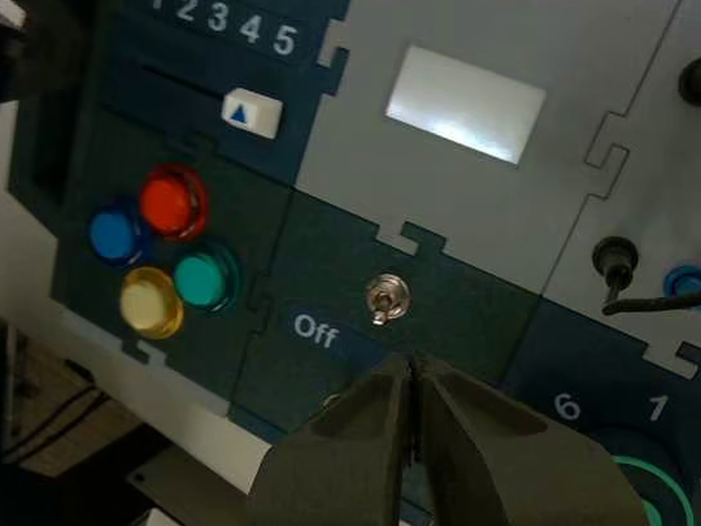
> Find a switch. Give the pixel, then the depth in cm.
x=387, y=298, 20.5 centimetres
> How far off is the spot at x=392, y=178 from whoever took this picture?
19.8 centimetres.
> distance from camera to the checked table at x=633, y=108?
I don't see the checked table anywhere in the frame.
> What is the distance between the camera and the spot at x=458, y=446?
9.0 centimetres.
